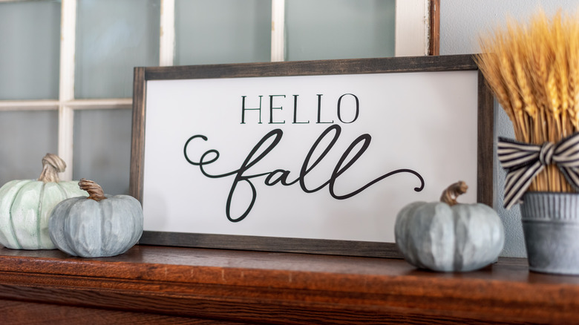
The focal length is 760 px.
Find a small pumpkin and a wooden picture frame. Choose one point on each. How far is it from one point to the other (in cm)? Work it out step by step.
Small pumpkin: pixel (449, 233), depth: about 105.4 cm
Wooden picture frame: pixel (307, 70), depth: about 128.3 cm
Gap across the image: about 31.7 cm
Depth gap = 128.3 - 105.4 = 22.9 cm
Straight-line distance = sqrt(gap across the image^2 + depth gap^2) = sqrt(31.7^2 + 22.9^2) = 39.1 cm
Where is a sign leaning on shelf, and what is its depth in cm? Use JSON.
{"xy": [306, 150], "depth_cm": 127.7}
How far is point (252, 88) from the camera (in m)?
1.31
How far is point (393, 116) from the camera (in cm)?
124.4
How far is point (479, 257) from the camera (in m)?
1.06
